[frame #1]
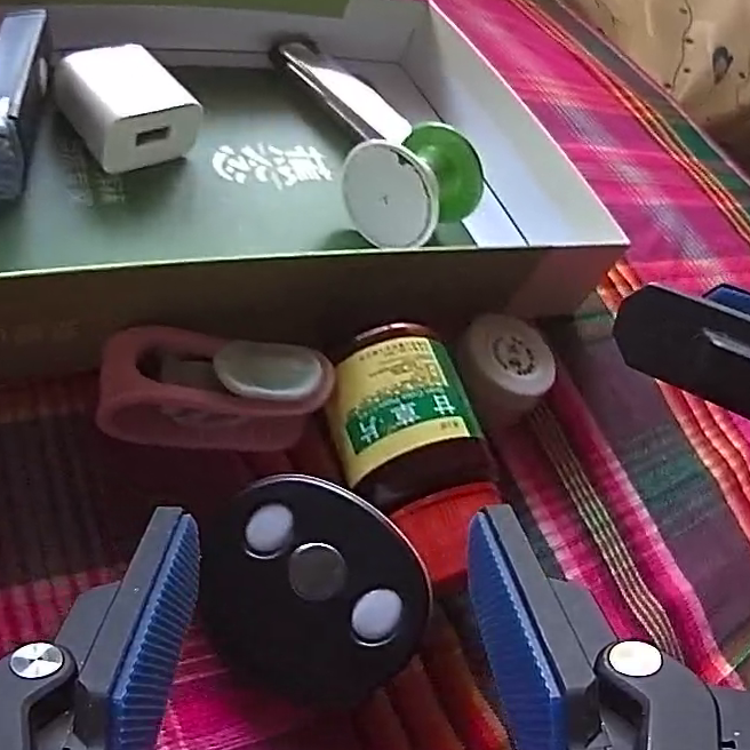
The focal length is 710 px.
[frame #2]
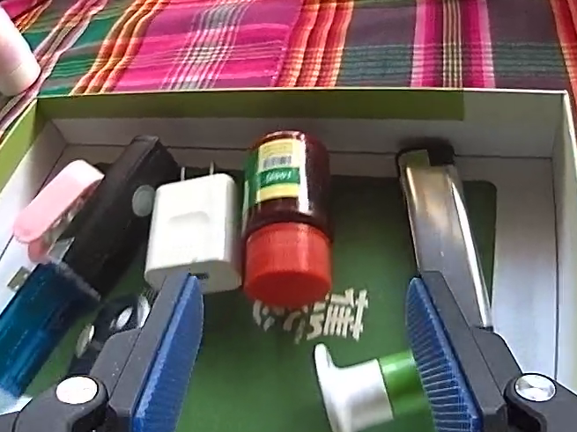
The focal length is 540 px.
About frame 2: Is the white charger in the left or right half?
left
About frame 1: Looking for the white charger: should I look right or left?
left
